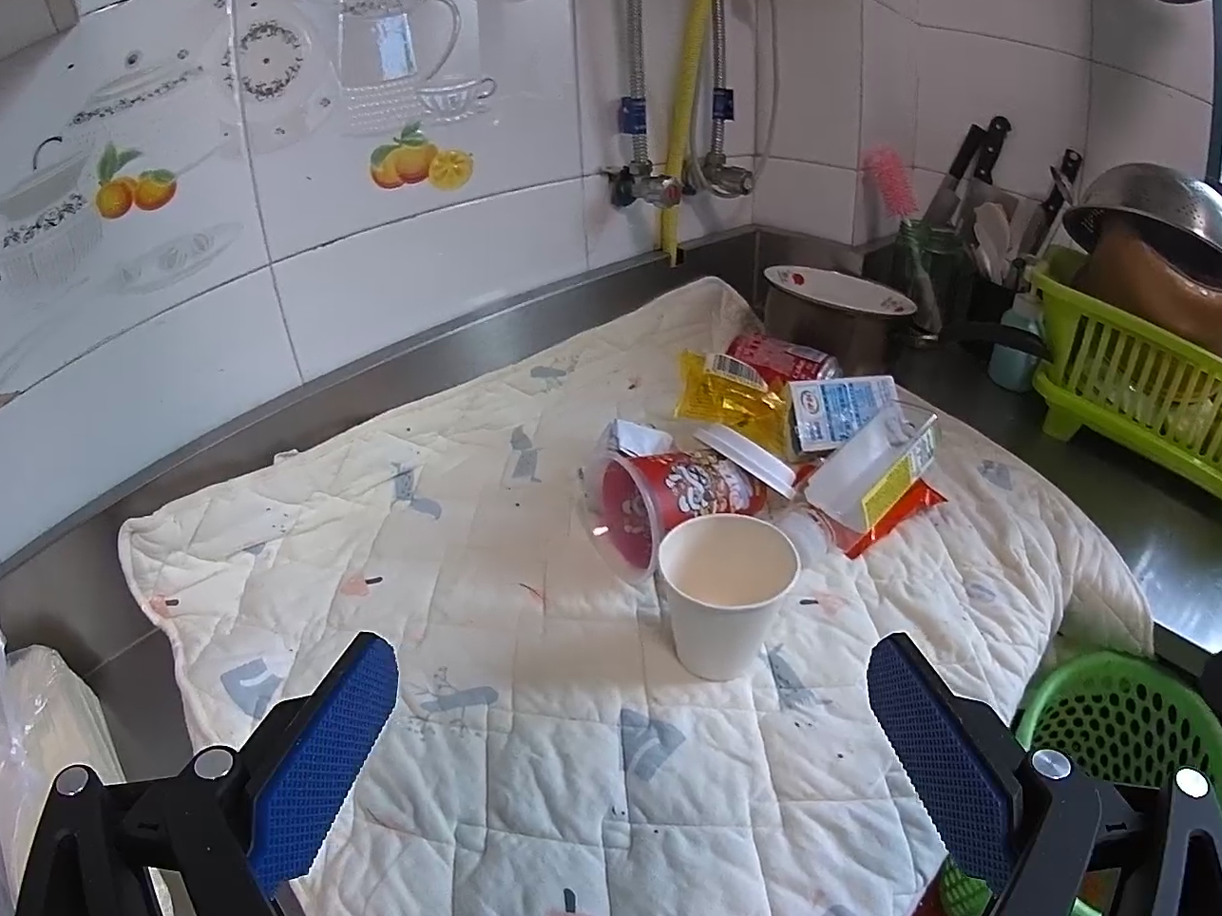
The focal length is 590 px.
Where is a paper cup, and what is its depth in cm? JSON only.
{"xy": [724, 569], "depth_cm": 32.9}
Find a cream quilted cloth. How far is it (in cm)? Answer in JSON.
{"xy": [592, 865], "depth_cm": 24.4}
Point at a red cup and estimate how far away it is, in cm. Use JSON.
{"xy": [651, 496], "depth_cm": 36.2}
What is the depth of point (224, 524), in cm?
36.9
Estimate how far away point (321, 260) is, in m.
0.40
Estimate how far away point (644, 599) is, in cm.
39.2
